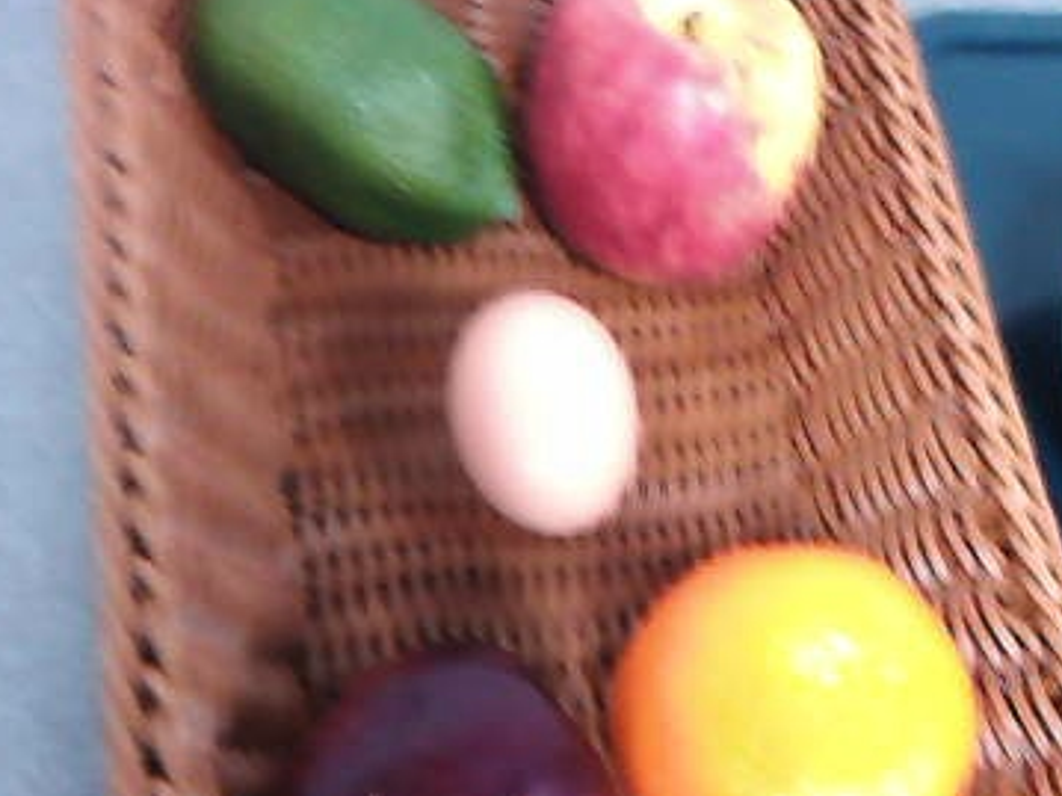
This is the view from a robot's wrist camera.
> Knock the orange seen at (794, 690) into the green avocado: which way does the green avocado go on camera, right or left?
Left
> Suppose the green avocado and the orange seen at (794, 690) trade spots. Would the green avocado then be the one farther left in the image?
No
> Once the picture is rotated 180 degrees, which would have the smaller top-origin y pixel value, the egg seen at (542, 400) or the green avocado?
The egg
